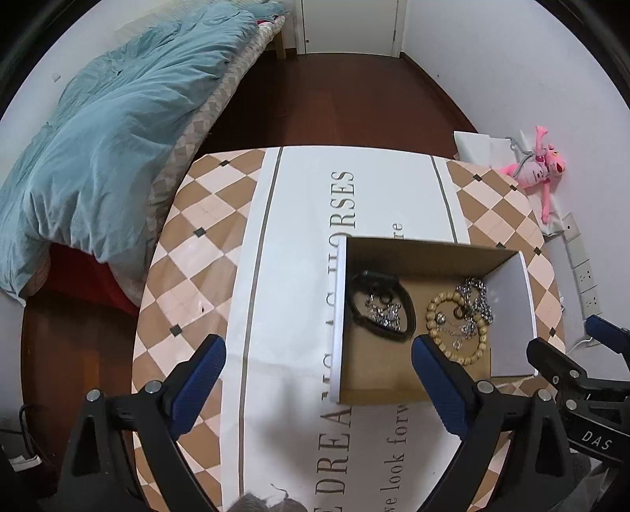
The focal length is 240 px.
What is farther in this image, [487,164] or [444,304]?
[487,164]

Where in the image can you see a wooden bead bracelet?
(433, 315)

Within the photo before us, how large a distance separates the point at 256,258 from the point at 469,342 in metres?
0.245

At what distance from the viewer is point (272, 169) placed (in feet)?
0.996

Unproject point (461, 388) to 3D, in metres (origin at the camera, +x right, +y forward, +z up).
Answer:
(0.051, 0.066, -0.043)

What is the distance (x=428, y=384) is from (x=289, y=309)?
0.161 metres

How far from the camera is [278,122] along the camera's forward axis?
1.047 meters

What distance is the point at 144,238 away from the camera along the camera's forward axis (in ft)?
0.914

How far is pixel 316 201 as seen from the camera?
27.9 cm

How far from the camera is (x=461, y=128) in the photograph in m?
1.029

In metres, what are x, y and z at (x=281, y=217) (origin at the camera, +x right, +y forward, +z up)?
(-0.040, 0.271, 0.057)

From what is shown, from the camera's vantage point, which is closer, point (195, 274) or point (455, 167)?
point (195, 274)

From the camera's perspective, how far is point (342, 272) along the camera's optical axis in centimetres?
16.7

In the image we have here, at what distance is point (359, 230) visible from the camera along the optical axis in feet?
0.858

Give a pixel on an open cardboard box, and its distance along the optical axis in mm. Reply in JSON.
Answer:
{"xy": [508, 315], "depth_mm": 179}

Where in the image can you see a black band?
[406,311]

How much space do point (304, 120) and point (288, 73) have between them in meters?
0.738

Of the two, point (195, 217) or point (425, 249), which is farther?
point (195, 217)

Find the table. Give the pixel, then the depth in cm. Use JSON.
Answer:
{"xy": [189, 244], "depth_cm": 26.3}

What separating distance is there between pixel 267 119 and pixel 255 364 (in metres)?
1.221

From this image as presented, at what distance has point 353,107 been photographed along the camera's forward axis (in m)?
1.088

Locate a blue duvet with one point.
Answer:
[102,130]

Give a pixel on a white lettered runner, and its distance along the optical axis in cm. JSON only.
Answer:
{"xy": [299, 236], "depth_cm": 26.0}
